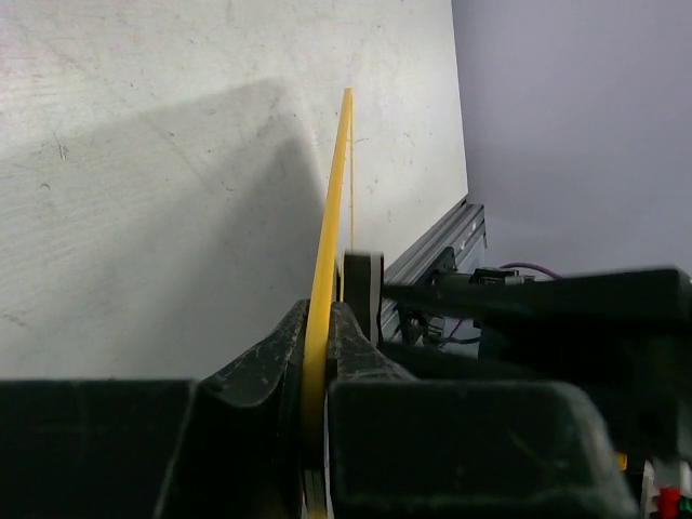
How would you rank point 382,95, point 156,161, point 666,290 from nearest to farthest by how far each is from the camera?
point 666,290, point 156,161, point 382,95

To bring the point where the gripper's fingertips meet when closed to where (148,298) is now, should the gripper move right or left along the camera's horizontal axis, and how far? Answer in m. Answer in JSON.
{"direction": "left", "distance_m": 0.110}

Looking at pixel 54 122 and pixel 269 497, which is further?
pixel 54 122

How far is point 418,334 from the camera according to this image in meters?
0.597

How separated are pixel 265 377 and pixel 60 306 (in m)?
0.187

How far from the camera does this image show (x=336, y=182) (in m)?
0.198

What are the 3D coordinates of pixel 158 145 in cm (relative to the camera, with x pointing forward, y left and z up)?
(25.8, 11.0, 7.2)

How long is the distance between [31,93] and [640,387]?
0.291m

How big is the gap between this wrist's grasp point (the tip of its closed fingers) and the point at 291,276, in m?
0.224

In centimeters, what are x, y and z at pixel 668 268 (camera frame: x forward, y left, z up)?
(15.9, -12.6, -0.2)

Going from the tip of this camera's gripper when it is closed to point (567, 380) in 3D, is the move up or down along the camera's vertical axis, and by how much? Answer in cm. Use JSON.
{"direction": "down", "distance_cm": 3.4}

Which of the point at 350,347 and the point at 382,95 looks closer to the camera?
the point at 350,347

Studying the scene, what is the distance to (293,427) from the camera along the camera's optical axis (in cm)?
8.5

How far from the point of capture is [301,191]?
0.376 m

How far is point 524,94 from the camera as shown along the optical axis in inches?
27.59

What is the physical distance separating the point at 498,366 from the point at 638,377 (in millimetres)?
52

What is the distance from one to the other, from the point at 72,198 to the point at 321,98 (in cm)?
24.5

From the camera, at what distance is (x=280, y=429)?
70 mm

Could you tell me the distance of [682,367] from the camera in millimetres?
154

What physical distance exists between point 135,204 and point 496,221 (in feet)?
2.359

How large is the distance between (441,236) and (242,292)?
0.430 metres

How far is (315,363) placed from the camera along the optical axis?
0.103m

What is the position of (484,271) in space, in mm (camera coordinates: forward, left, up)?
(559, -194, -11)

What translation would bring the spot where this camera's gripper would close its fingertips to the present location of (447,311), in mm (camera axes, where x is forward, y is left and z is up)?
(57, -58, -7)

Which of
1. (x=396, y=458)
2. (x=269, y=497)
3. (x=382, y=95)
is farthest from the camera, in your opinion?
(x=382, y=95)

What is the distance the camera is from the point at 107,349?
0.239 m
